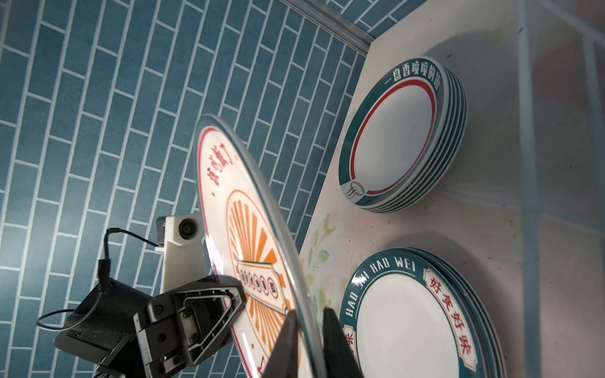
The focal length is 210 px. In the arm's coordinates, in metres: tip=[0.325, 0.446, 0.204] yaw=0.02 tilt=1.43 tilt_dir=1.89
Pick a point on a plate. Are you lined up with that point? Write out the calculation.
Plate: at (253, 254)
Going straight down, the gripper lands at: (534, 356)
Error right in the picture ≈ -0.036 m
Error up in the picture ≈ 0.045 m
Picture right, in the arm's axes = (cos(yaw), sin(yaw)) = (cos(0.02), sin(0.02)) = (1.000, 0.020)
Picture up, in the arm's axes = (-sin(yaw), cos(yaw)) = (-0.020, 1.000)
Move = error right × picture right + error up × picture up = -0.036 × (1.000, 0.020) + 0.045 × (-0.020, 1.000) = (-0.037, 0.044) m
New position = tip + move = (0.325, 0.446) + (-0.037, 0.044) = (0.288, 0.490) m
Distance to move = √((-0.037)² + 0.044²) = 0.057 m
Lined up (within 0.02 m)? 0.057 ≥ 0.02, so no
